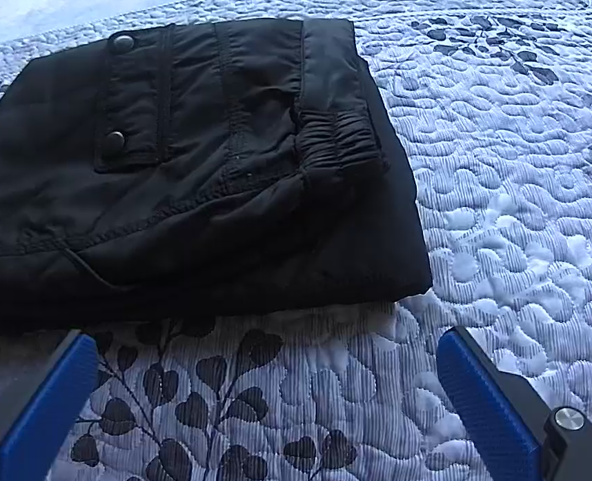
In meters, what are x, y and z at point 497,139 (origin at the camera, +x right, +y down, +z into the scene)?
(0.167, -0.080, 0.315)

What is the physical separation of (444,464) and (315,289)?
0.407 ft

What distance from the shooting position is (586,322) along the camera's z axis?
222 millimetres

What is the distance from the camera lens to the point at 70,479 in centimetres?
20.3

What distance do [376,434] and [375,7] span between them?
49.0 centimetres

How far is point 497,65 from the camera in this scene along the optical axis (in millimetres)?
379

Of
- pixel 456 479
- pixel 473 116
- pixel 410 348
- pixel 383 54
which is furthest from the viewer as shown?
pixel 383 54

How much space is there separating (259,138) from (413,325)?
0.463ft

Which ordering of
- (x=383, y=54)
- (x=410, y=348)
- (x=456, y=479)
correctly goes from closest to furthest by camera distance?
(x=456, y=479) → (x=410, y=348) → (x=383, y=54)

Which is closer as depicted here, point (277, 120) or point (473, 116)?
point (277, 120)

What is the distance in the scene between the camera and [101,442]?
21.8 centimetres

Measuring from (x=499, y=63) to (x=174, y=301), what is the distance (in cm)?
38.7

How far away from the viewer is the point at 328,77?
23.8 cm

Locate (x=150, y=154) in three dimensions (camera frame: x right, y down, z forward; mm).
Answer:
(-87, -51, 240)

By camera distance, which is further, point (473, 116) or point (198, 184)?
point (473, 116)

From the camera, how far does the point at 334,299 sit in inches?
9.29

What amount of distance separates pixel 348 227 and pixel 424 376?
0.314 feet

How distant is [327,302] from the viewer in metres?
0.24

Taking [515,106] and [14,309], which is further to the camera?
[515,106]

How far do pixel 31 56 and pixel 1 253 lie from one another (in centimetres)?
50.0

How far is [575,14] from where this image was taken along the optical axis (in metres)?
0.42

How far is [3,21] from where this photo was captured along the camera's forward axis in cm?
65.9

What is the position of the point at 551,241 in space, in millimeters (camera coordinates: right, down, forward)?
(177, 3, 255)
